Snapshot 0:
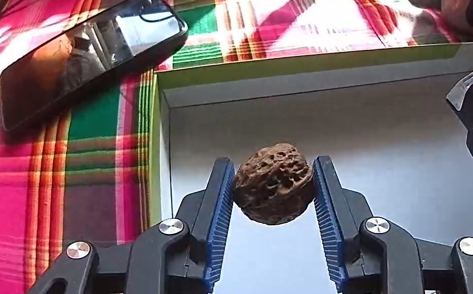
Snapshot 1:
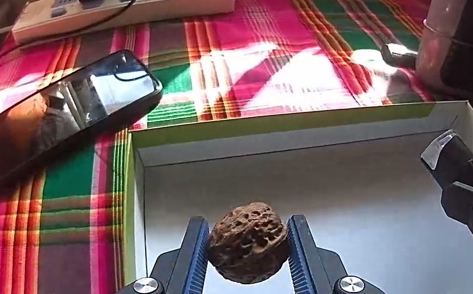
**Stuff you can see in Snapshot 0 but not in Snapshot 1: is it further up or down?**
down

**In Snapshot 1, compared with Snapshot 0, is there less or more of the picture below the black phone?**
less

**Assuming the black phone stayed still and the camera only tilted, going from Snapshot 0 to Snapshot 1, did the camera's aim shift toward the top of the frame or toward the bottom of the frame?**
toward the top of the frame

